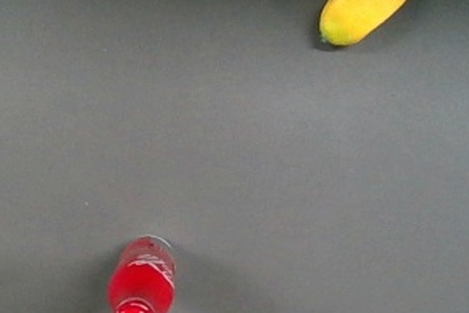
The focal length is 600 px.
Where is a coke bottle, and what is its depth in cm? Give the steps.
Position in the image: (142, 282)
Opposite edges: (108, 288), (173, 292)
Apparent span = √((173 − 108)² + (292 − 288)²) = 65 px
True span ≈ 5.0 cm
Distance from the camera = focal length × true span ÷ apparent span = 600 × 5.0 ÷ 65 = 46.2 cm
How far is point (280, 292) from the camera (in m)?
0.581
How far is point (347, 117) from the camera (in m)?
0.556
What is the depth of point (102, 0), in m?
0.536
